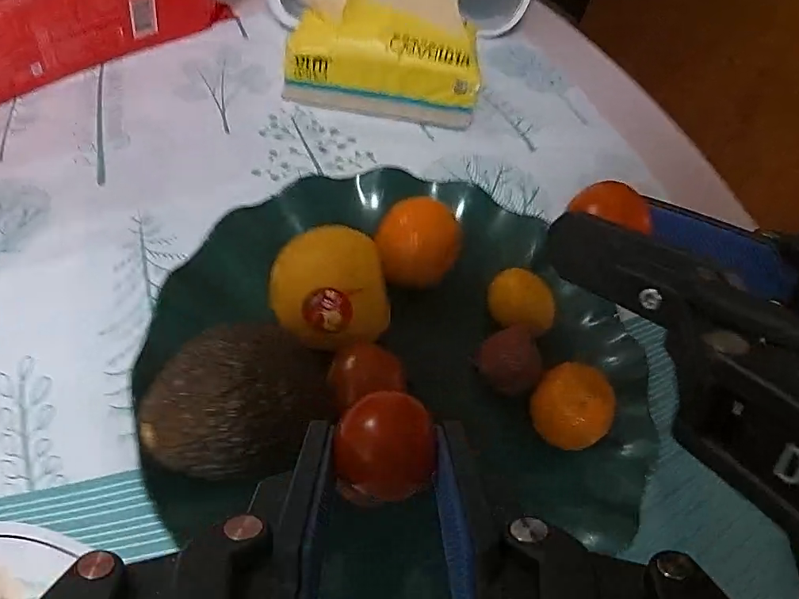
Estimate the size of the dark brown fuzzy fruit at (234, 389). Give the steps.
True size ≈ 5.2 cm
Opposite edges: (232, 325), (238, 478)
Size in pixels = √((238 - 232)² + (478 - 325)²) = 153 px
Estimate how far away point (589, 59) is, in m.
0.440
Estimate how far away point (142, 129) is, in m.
0.290
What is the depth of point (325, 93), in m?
0.310
